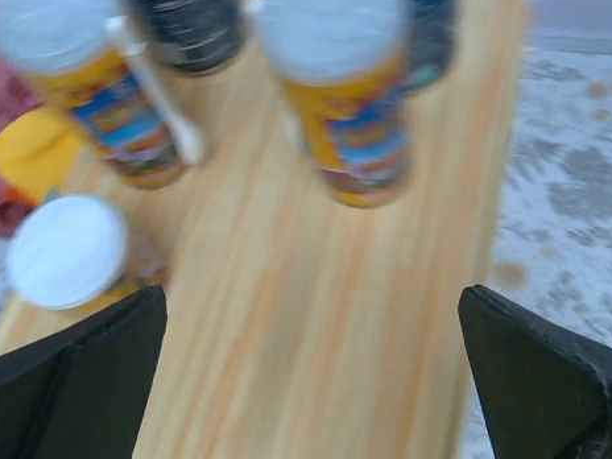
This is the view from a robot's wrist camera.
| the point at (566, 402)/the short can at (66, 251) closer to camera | point at (566, 402) |
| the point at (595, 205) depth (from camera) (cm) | 60.6 |
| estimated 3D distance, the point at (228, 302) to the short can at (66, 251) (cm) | 10.2 |
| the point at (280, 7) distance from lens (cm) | 21.8 |
